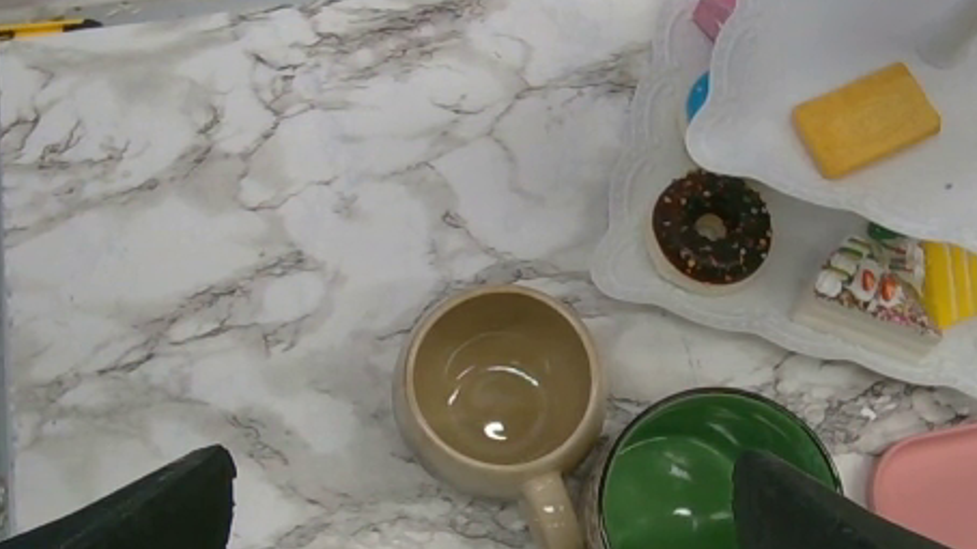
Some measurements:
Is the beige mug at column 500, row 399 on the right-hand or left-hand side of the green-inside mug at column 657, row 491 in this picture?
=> left
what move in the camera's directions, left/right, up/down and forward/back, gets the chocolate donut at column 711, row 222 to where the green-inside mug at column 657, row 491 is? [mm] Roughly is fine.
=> left: 43, then down: 135, then back: 81
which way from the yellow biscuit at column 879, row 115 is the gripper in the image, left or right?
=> left
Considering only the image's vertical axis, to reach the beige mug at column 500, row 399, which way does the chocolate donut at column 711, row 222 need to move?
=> down
